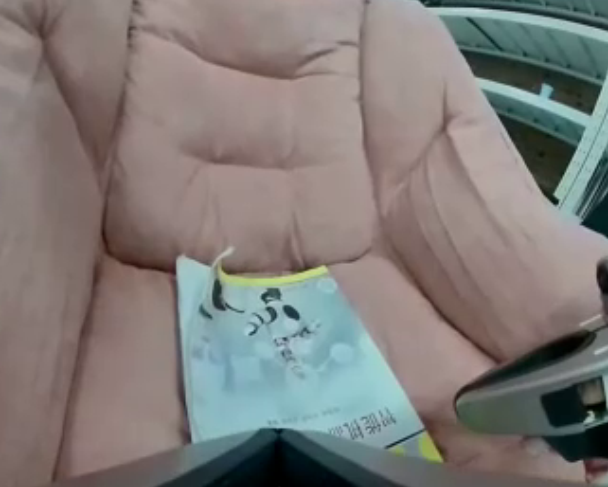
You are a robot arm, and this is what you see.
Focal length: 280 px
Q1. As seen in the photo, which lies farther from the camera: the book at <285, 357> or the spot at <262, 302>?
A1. the spot at <262, 302>

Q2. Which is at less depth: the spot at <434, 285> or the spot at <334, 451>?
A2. the spot at <334, 451>

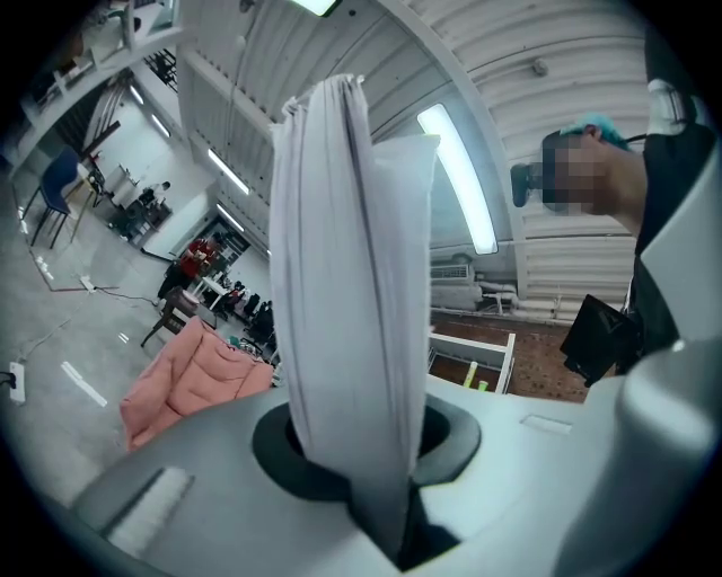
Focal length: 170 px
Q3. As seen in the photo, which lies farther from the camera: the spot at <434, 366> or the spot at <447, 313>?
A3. the spot at <447, 313>

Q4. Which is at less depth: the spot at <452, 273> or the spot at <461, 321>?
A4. the spot at <452, 273>

